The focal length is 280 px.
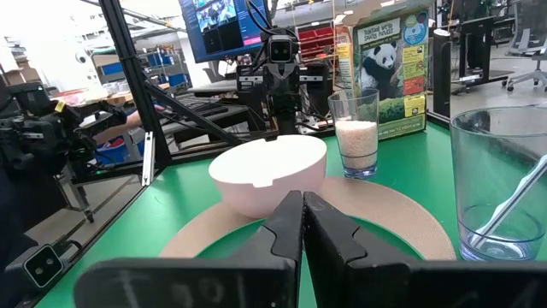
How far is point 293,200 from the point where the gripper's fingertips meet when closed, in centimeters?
1.5

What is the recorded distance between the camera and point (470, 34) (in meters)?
4.09

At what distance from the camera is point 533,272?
1.37 inches

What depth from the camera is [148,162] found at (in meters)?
0.71

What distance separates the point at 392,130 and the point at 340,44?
0.22 m

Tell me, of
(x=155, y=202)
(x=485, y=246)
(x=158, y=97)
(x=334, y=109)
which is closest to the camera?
(x=485, y=246)

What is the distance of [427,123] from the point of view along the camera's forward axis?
0.70m

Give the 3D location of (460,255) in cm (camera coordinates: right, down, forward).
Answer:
(20.1, 10.8, 30.0)

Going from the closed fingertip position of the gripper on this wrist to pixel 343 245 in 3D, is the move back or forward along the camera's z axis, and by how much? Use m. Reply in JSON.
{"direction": "back", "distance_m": 0.045}

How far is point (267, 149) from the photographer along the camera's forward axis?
1.695ft

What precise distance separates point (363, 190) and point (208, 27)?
4.346 feet

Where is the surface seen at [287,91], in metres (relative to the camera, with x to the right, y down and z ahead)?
(0.021, -0.128, 0.544)

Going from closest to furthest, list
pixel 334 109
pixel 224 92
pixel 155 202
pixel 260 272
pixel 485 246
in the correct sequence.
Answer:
pixel 260 272 → pixel 485 246 → pixel 334 109 → pixel 155 202 → pixel 224 92

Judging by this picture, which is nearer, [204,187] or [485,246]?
[485,246]

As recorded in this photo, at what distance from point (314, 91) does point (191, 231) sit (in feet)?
1.20

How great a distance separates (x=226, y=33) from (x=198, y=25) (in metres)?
0.24

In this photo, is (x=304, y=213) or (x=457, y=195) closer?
(x=304, y=213)

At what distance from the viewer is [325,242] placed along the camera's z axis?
2.84 inches

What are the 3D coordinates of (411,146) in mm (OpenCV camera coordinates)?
(287, -20, 588)

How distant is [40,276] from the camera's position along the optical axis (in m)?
0.37

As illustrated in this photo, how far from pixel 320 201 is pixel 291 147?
413 mm

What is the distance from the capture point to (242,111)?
3.773 feet

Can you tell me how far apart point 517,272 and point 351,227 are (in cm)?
4.1

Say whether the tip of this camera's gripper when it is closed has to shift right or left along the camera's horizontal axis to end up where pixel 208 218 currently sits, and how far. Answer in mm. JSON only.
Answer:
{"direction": "left", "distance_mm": 125}

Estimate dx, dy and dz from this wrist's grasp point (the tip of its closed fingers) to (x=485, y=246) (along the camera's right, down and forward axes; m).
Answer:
(0.194, 0.070, 0.159)

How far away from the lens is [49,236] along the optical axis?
2.13 m

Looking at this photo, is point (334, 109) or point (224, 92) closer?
point (334, 109)
